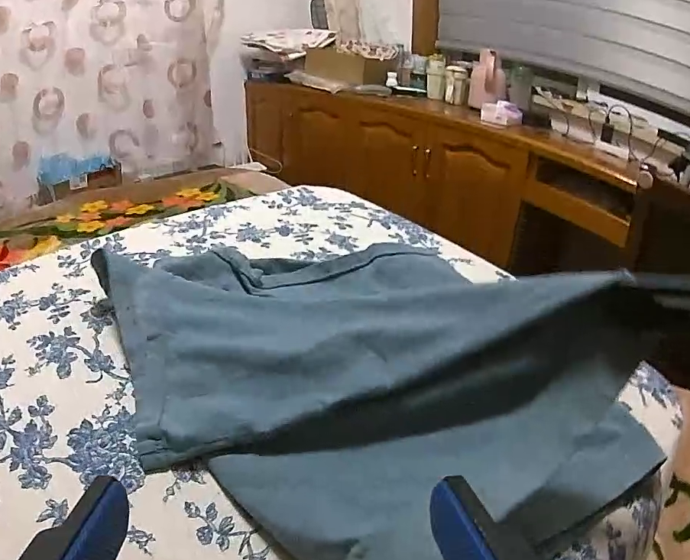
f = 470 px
Distance from pixel <629, 465> to pixel <258, 104> in m?
2.27 meters.
Which is the closer of the two, pixel <494, 33> or pixel <542, 213>?
Pixel <542, 213>.
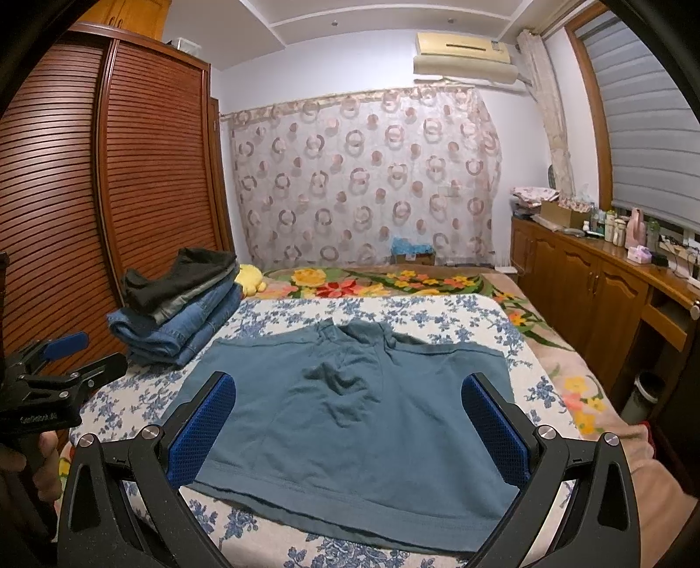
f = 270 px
Distance from pixel <423, 104> to pixel <363, 177> in m?
0.81 meters.
Which is the closer of the two, pixel <552, 258> or pixel <423, 104>?
Pixel <552, 258>.
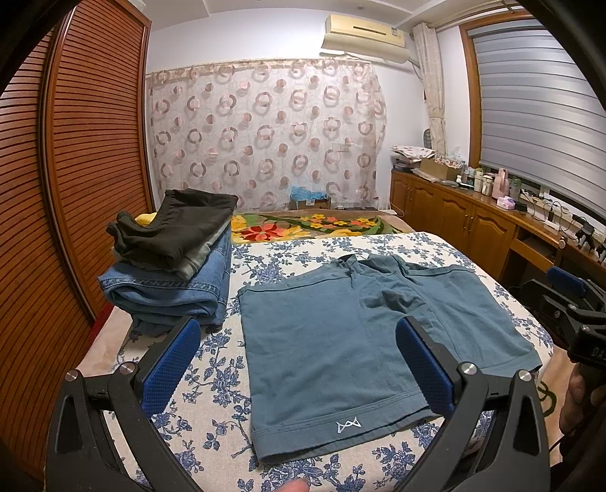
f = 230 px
Distance from pixel <161, 270> to pixel <182, 128> in m?
2.04 meters.
Which is the closer of the two, pixel <182, 128> or pixel <161, 270>?
Pixel <161, 270>.
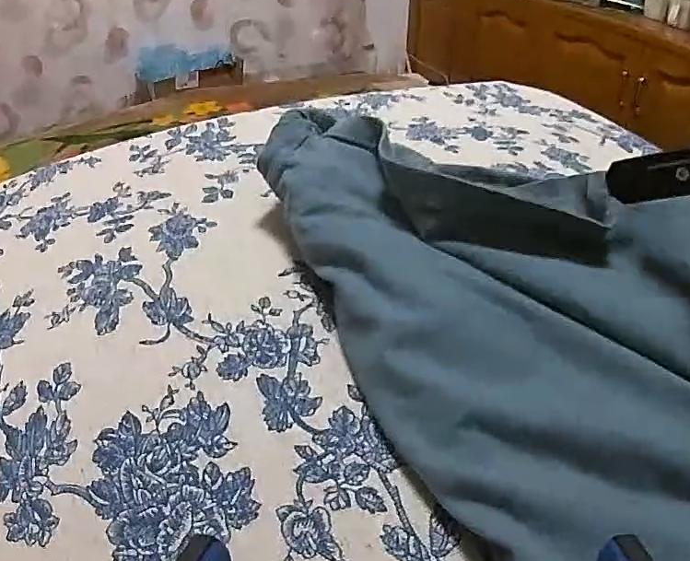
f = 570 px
Distance from pixel <370, 108> to pixel <198, 350> in m?
0.24 meters.
Which is the closer of the two, pixel <672, 358> or pixel <370, 108>?
Pixel <672, 358>.
